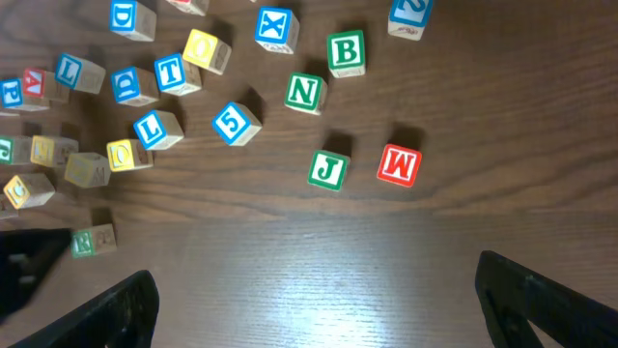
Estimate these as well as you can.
Q: How much space is there between your fingertips and the yellow cube at (207,53)? Spell it out.
A: ten inches
Q: How do I reposition the tool tip sideways and up or down so it's aimed at the blue-faced cube at (277,28)? Spell it out.
A: one inch left; three inches up
Q: whats the distance to the green picture cube at (346,43) from the gripper fingers
Spell it out.
A: nine inches
